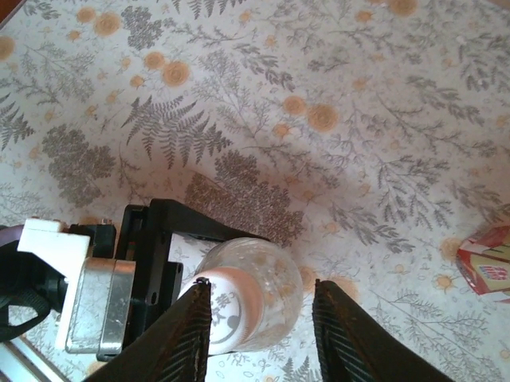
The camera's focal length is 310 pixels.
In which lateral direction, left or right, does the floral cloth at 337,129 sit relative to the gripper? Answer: right
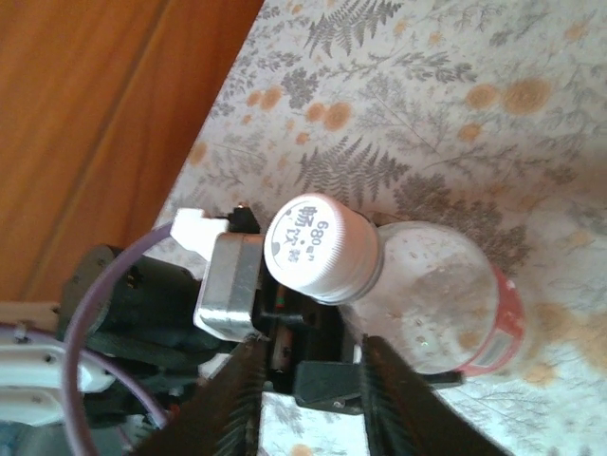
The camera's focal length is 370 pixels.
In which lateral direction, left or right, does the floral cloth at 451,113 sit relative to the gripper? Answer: right
